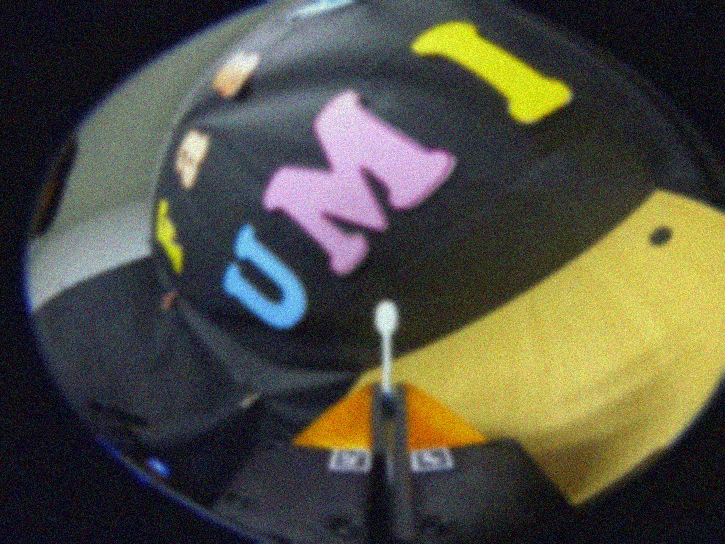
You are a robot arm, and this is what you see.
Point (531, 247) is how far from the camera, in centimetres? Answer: 36.9 cm
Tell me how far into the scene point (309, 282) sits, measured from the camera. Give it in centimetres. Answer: 58.8 cm
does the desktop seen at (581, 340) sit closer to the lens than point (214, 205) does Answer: yep
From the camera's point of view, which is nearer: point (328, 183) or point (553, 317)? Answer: point (553, 317)
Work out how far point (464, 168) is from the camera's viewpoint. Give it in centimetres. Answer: 34.4 cm
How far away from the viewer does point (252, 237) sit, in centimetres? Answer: 59.5 cm
